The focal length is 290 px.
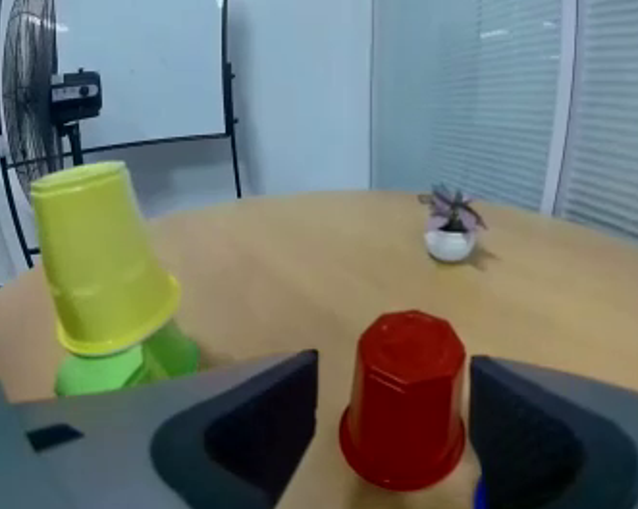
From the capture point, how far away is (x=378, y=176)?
1393mm

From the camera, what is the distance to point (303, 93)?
136.4 cm

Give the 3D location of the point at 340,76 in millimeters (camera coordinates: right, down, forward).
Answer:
(72, -895, 1310)

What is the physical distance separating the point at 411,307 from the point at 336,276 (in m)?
0.10

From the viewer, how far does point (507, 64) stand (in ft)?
1.64

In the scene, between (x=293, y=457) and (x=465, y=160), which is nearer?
(x=293, y=457)

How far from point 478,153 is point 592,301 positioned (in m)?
0.58

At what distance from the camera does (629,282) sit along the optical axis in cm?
23.4

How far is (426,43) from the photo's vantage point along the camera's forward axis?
2.574 ft

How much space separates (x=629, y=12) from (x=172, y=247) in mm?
845

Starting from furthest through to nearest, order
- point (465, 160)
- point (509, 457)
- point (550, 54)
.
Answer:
point (465, 160)
point (550, 54)
point (509, 457)

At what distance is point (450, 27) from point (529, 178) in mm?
549

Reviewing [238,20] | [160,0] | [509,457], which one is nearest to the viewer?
[509,457]

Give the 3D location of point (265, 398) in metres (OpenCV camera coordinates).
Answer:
(-0.015, 0.038, 0.077)

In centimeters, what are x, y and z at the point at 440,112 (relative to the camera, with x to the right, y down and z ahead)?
(37.7, -45.5, 80.4)

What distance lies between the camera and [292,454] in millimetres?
86

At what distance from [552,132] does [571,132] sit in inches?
1.58

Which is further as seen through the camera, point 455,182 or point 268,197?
point 455,182

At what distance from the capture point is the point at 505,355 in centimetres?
19.8

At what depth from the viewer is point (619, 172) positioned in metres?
0.33

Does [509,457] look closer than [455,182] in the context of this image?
Yes

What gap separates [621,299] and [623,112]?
360 millimetres

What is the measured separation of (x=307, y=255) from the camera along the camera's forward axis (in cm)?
38.2
